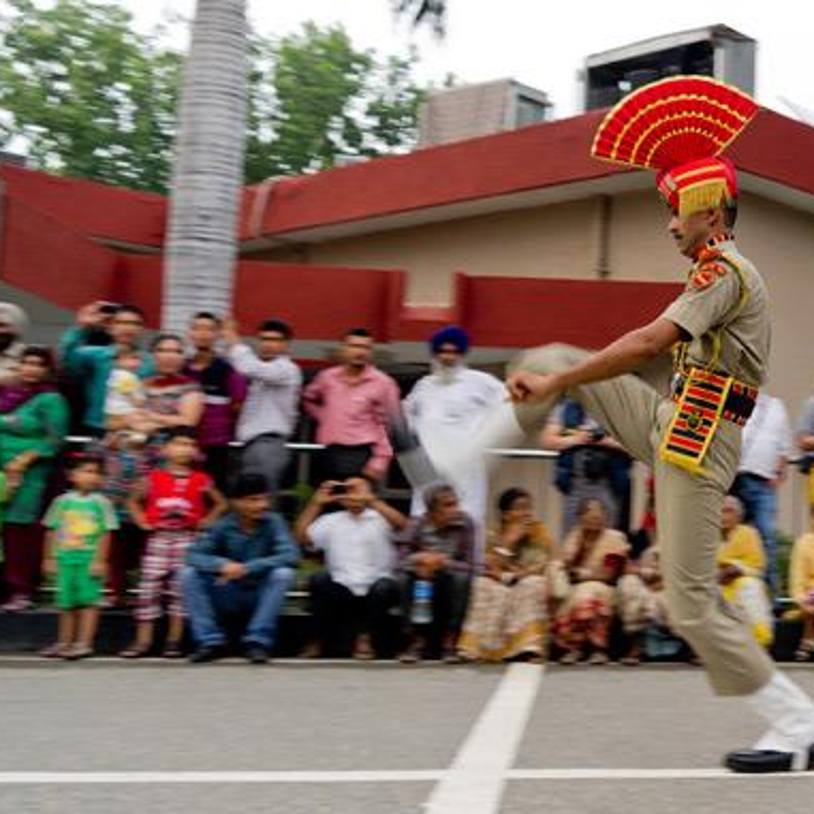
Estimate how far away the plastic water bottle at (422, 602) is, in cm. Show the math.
Endpoints: (423, 579), (420, 625)
Physical size: about 28.0 cm
Size in the image = sqrt((423 - 420)^2 + (625 - 579)^2) = 46 px
Focal length: about 1220 px
Depth = focal length * physical size / size in the image = 1220 * 28.0 / 46 = 742.6 cm
